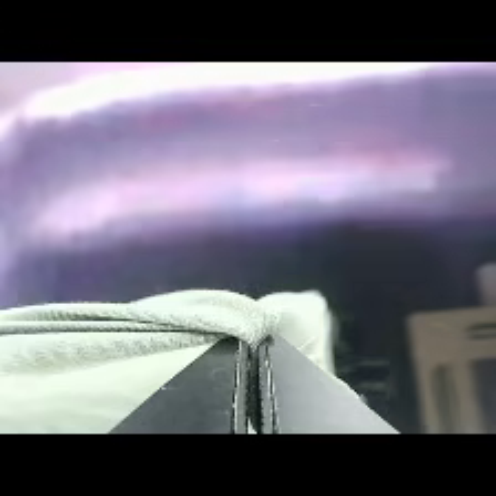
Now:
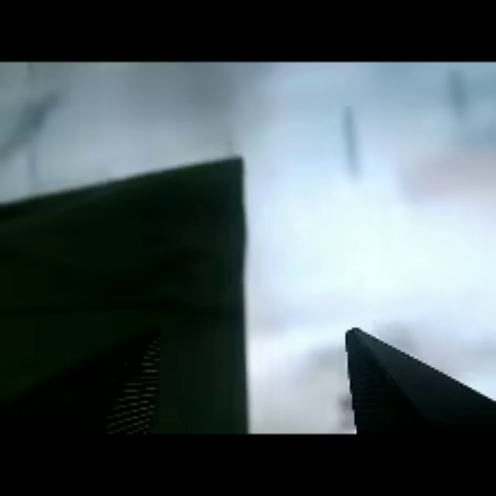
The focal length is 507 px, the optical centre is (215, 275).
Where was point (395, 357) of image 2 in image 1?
on the gripper
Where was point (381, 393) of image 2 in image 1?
on the gripper
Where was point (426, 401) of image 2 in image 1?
on the gripper
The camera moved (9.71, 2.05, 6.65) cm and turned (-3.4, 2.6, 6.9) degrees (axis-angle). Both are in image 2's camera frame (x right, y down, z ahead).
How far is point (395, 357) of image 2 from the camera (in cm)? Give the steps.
Same point in image 1: it moves with the camera, so can't triangulate
Estimated depth ≈ 14.6 cm
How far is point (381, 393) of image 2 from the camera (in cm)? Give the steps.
Same point in image 1: it moves with the camera, so can't triangulate
Estimated depth ≈ 13.1 cm
